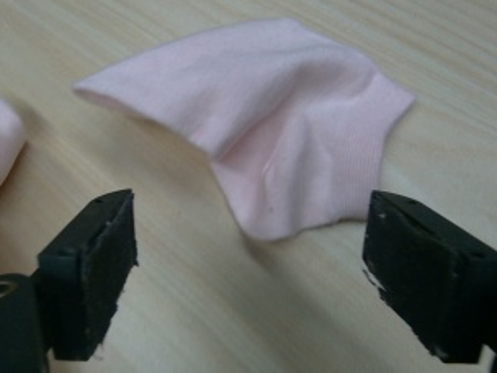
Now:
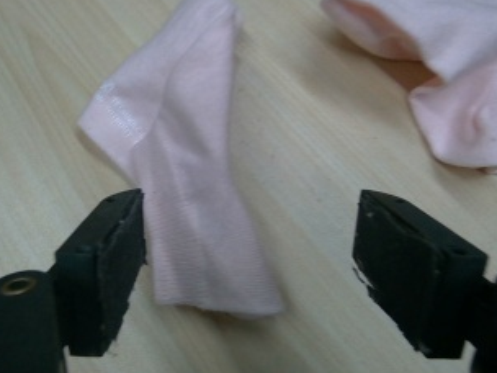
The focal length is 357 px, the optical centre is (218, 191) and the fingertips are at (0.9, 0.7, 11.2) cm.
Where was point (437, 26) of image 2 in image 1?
[187, 100]
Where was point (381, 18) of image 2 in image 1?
[123, 106]
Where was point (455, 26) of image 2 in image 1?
[210, 94]
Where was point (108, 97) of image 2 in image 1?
out of view
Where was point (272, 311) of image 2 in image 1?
out of view
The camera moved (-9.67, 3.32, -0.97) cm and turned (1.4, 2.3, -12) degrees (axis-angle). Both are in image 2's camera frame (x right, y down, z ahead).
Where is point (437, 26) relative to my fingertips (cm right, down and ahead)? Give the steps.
In image 1: (187, 100)
Lens distortion: small
With the camera's turn undone = (187, 100) rotated by (-1.4, -2.3, 12) degrees = (192, 103)
Disparity in x = 192 − 437 = -245 px
Pixels from centre = 192 − 218 = -26 px
Depth = (focal length × move right − pixels from centre × move ahead) / disparity = (357 × (-9.67) − (-26) × (-0.97)) / (-245) = (-3452.19 − 25.22) / (-245) = -3477.41 / (-245) = 14.2 cm
Right of the camera = (x − centre x) × depth / focal length = (437 − 218) × 14.2 / 357 = 8.7 cm
Down from the camera = (y − centre y) × depth / focal length = (26 − 191) × 14.2 / 357 = -6.6 cm
Offset = (right, down, depth) − fingertips = (8.7, -6.6, 14.2) − (0.9, 0.7, 11.2) = (7.8, -7.3, 3.0) cm
If I closed now, would that point be between the fingertips? no
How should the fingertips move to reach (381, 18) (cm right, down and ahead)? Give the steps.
In image 1: (123, 106)
Lens distortion: small
With the camera's turn undone = (123, 106) rotated by (-1.4, -2.3, 12) degrees = (127, 95)
Disparity in x = 127 − 381 = -254 px
Pixels from centre = 127 − 218 = -91 px
Depth = (focal length × move right − pixels from centre × move ahead) / disparity = (357 × (-9.67) − (-91) × (-0.97)) / (-254) = (-3452.19 − 88.27) / (-254) = -3540.46 / (-254) = 13.9 cm
Right of the camera = (x − centre x) × depth / focal length = (381 − 218) × 13.9 / 357 = 6.3 cm
Down from the camera = (y − centre y) × depth / focal length = (18 − 191) × 13.9 / 357 = -6.7 cm
Offset = (right, down, depth) − fingertips = (6.3, -6.7, 13.9) − (0.9, 0.7, 11.2) = (5.4, -7.4, 2.7) cm
If I closed now, would that point be between the fingertips? no
